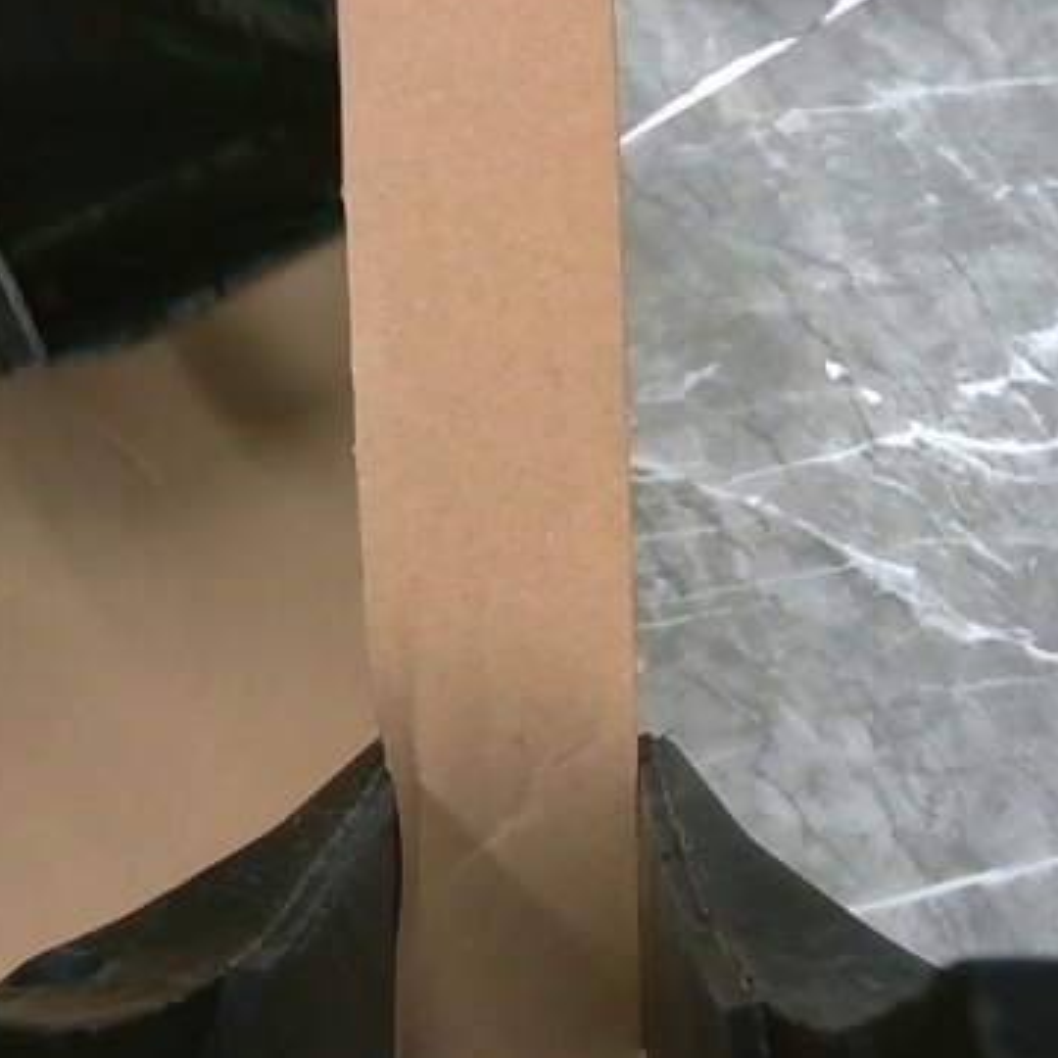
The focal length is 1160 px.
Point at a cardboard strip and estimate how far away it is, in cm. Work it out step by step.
Position in the image: (474, 24)
Edges: (369, 629), (630, 621)
Size in the image = sqrt((630 - 369)^2 + (629 - 621)^2) = 261 px
True size: about 2.8 cm
Depth = focal length * true size / size in the image = 1160 * 2.8 / 261 = 12.4 cm
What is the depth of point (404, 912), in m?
0.121
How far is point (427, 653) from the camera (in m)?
0.124
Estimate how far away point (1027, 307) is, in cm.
27.2
